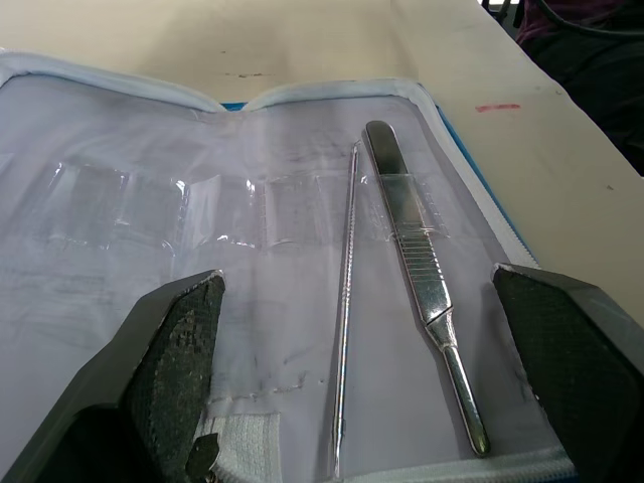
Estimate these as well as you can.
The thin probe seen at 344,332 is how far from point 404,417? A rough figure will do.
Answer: 0.02 m
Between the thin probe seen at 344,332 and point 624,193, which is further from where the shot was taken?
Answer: point 624,193
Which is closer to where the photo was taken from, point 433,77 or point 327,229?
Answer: point 327,229
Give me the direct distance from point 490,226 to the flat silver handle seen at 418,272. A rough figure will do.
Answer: 0.03 m
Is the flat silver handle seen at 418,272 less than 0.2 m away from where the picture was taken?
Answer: yes
